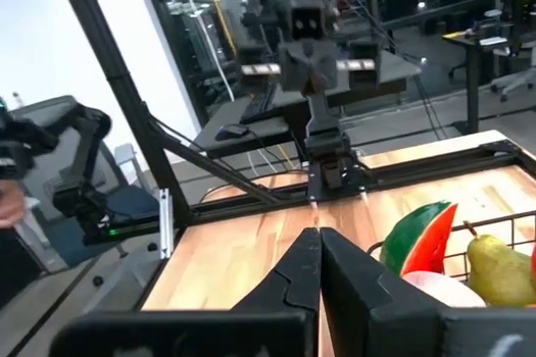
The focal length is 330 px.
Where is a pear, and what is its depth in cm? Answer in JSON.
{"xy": [501, 276], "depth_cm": 30.8}
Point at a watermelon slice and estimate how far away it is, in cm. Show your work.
Position in the image: (412, 253)
Edge pixels: (409, 271), (423, 206)
Size in pixels = √((423 − 409)² + (271 − 206)²) = 66 px
Real size ≈ 6.3 cm
Distance = focal length × real size ÷ size in pixels = 330 × 6.3 ÷ 66 = 31.5 cm
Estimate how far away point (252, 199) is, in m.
0.776
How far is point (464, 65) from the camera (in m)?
3.479
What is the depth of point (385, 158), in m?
0.824
